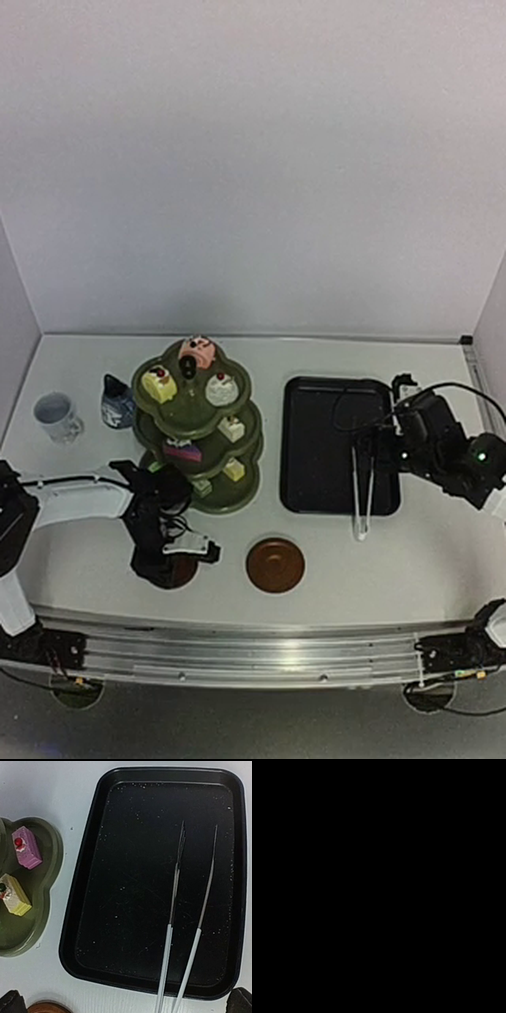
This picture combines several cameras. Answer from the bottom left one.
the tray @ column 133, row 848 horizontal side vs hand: right
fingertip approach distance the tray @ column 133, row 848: 30 centimeters
